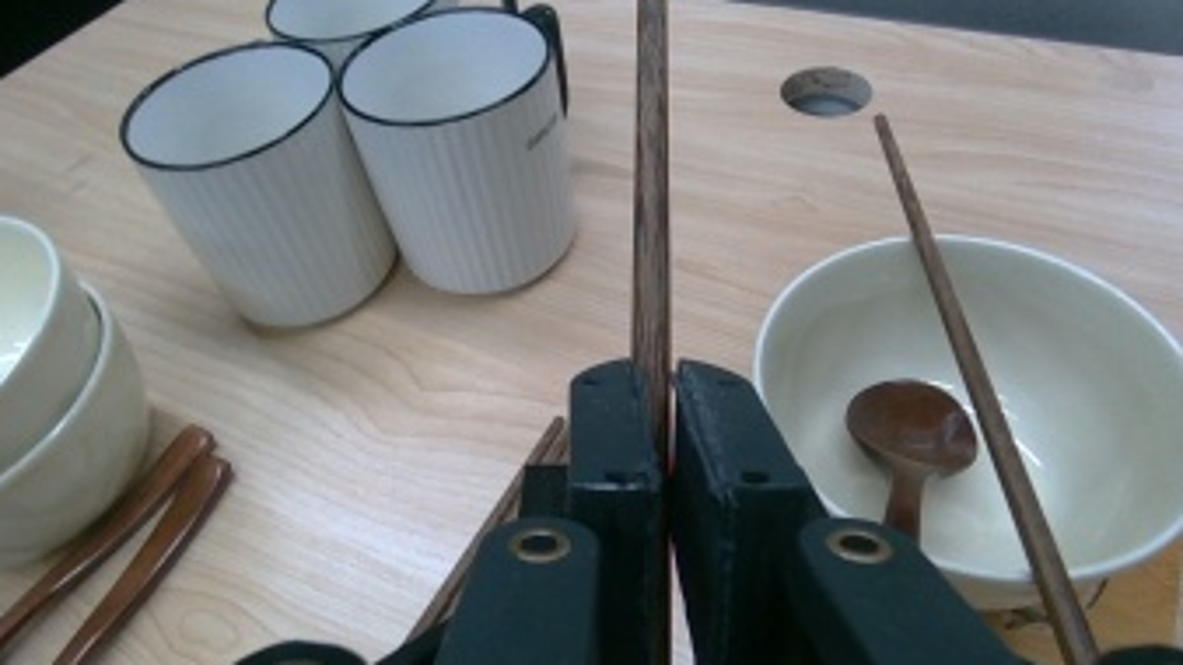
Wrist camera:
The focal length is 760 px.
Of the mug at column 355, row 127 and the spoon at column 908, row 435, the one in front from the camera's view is the spoon.
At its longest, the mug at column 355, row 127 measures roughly 12.0 cm.
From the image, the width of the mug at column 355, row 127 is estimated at 8.1 cm.
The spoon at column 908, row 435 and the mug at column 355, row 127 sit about 23.0 cm from each other.
